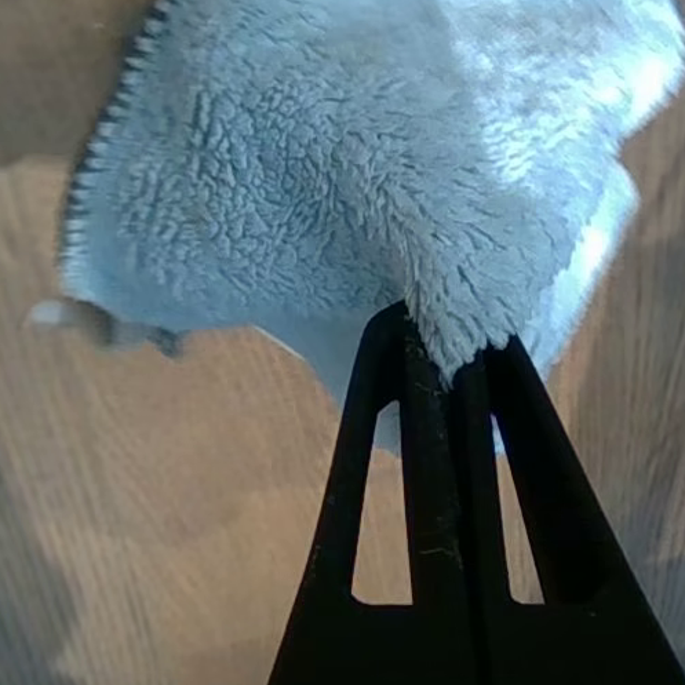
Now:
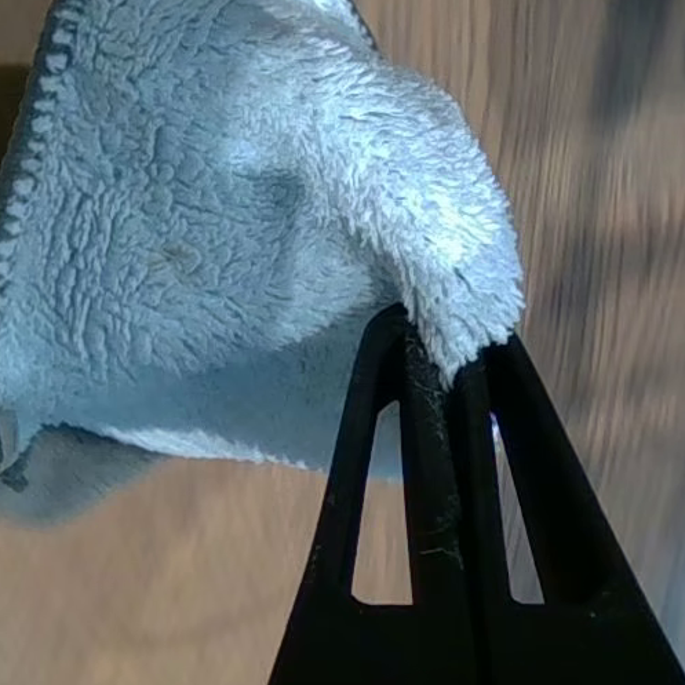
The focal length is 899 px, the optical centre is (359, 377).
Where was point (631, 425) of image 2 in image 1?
out of view
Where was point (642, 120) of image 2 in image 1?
out of view
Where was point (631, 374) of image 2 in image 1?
out of view
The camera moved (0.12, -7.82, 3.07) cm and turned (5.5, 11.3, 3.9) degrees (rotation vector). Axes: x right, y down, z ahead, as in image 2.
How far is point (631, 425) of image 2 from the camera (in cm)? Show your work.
Match in image 1: out of view, so can't triangulate
Estimated depth: about 38.0 cm
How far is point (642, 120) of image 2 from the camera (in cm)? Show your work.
Match in image 1: out of view, so can't triangulate
Estimated depth: about 30.0 cm
